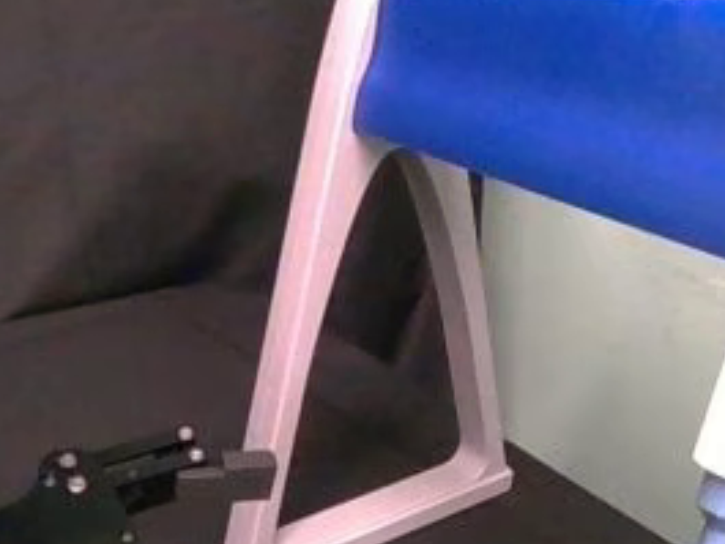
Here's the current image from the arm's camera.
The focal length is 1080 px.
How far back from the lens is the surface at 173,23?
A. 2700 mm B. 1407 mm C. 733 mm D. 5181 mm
C
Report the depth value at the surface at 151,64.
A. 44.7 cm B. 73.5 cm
B
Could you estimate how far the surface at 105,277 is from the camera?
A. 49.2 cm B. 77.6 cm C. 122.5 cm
B
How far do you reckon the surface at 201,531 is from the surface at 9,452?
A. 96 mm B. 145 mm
B
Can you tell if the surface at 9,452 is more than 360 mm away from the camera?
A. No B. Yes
B
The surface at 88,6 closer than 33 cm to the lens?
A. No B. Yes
A
